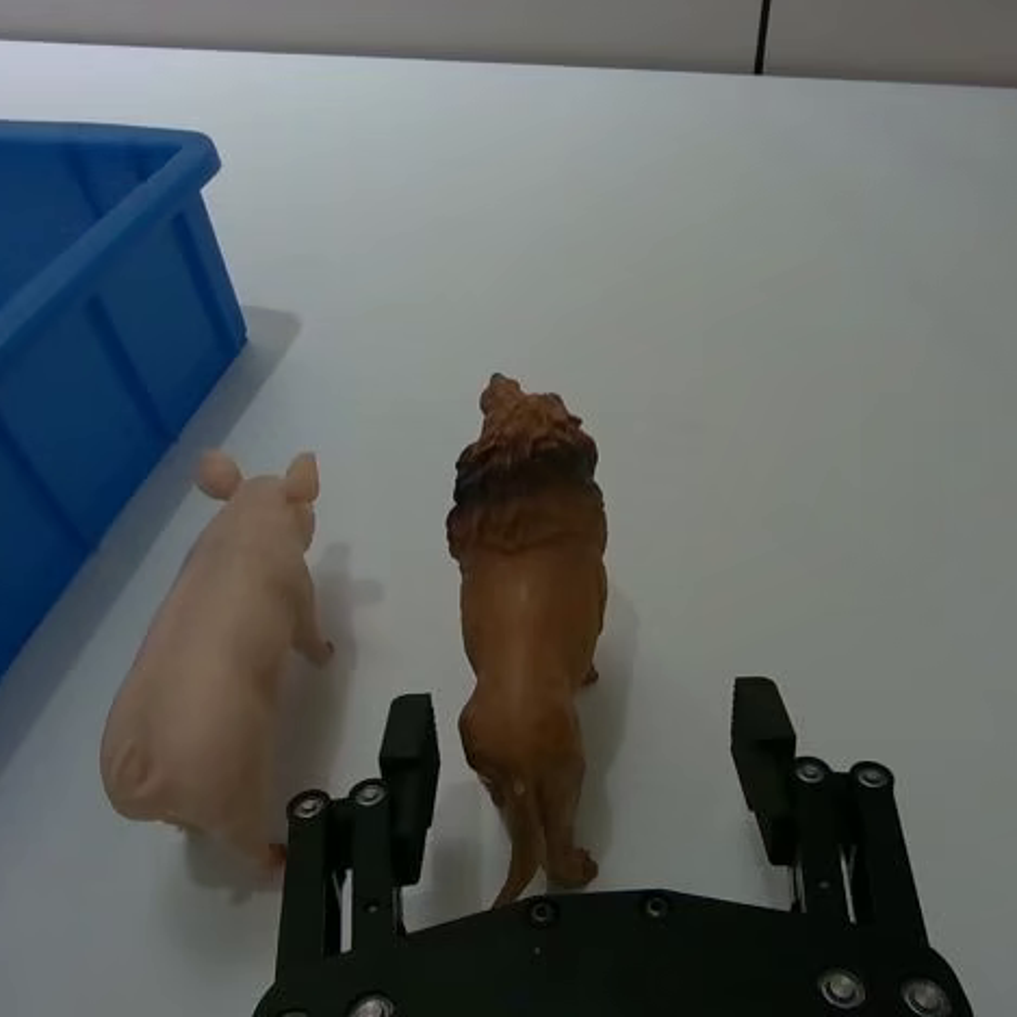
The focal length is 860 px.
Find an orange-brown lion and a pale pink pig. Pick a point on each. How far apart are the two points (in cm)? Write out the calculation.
Orange-brown lion: pixel (532, 606), depth ≈ 16.0 cm
Pale pink pig: pixel (220, 660), depth ≈ 16.2 cm
Difference in the image plane ≈ 6.0 cm
Depth difference = 16.2 - 16.0 = 0.2 cm
Total distance = √(difference in the image plane² + depth difference²) = √(6.0² + 0.2²) = 6.0 cm
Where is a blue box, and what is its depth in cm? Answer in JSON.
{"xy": [22, 367], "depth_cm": 20.4}
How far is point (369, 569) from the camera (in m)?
0.236
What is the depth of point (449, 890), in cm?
17.7
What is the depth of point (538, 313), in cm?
31.6
